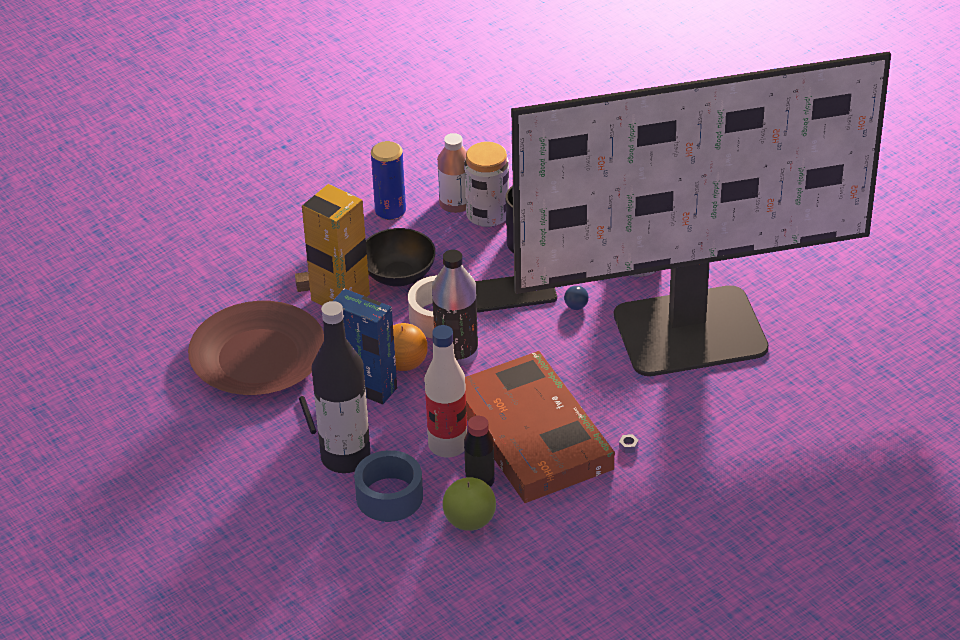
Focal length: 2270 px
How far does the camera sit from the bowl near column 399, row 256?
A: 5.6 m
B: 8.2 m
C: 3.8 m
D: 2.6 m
C
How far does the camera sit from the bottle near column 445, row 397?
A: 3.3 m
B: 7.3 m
A
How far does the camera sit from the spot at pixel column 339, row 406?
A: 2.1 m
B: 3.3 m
B
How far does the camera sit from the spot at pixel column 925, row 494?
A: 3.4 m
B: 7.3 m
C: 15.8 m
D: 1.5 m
A
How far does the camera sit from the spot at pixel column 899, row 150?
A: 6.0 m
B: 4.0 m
B
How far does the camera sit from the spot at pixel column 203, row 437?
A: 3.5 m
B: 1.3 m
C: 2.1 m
A
